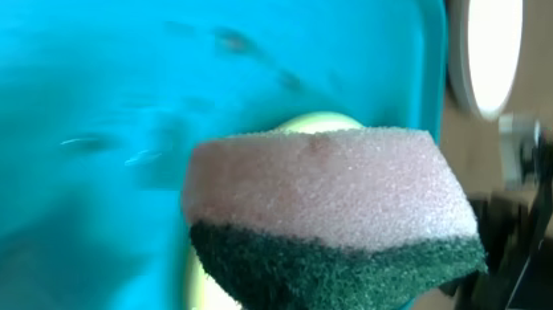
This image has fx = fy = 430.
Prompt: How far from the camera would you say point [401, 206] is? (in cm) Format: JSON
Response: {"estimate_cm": 7.6}

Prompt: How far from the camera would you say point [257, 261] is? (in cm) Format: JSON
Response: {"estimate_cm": 7.2}

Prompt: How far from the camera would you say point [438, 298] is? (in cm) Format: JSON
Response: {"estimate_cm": 47.4}

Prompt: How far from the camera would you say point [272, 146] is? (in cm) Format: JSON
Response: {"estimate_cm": 8.1}

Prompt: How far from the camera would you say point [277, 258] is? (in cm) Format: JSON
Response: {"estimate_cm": 7.1}

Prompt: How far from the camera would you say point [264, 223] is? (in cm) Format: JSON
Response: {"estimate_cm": 7.4}

